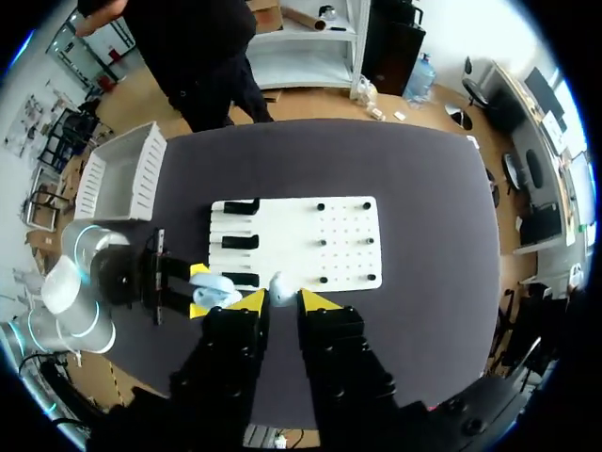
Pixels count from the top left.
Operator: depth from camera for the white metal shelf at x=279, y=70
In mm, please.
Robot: 1239 mm
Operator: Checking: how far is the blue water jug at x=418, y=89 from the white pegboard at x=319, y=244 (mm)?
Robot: 1692 mm
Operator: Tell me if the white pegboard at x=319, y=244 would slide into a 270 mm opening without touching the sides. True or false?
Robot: true
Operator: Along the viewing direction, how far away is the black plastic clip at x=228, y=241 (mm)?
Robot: 310 mm
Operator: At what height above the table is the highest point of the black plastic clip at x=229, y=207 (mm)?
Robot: 41 mm
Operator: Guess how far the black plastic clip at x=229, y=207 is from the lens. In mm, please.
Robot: 324 mm
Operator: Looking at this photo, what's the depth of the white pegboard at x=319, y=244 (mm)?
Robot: 321 mm
